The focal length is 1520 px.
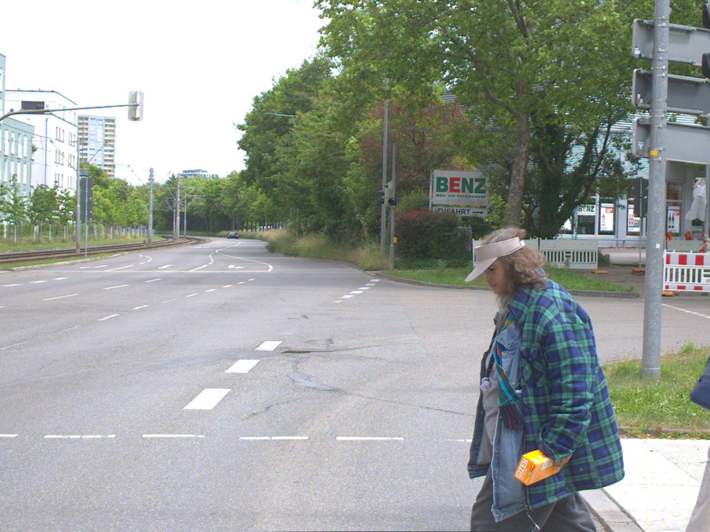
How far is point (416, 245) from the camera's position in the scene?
53419mm

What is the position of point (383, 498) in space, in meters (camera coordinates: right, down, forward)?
(0.17, 1.34, 8.83)

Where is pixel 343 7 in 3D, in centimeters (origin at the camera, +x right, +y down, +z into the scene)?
(-35, -770, 4552)

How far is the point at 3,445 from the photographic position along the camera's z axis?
10.7 m

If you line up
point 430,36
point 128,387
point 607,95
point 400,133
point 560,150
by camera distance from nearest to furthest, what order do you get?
point 128,387
point 607,95
point 430,36
point 560,150
point 400,133

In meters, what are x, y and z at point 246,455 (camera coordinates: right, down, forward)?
(-0.74, 1.28, 10.38)

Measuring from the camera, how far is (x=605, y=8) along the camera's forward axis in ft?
129

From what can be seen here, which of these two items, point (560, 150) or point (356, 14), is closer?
point (356, 14)

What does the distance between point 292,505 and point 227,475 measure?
117 centimetres

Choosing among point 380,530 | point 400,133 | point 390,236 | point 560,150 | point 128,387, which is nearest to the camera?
point 380,530

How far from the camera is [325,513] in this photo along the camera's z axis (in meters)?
8.31

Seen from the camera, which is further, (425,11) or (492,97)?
(492,97)

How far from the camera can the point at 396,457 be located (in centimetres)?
1041

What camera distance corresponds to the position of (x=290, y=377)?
15614 mm

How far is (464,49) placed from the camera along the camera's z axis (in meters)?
44.5

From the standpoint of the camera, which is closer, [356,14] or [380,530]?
[380,530]

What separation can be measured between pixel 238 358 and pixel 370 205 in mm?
45088

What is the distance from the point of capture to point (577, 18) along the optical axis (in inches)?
1591

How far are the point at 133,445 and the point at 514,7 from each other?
129ft

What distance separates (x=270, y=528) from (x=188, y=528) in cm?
42

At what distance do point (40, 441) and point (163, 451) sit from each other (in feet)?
3.56

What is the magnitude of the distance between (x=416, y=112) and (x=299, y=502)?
42274 mm

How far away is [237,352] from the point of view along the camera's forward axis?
717 inches
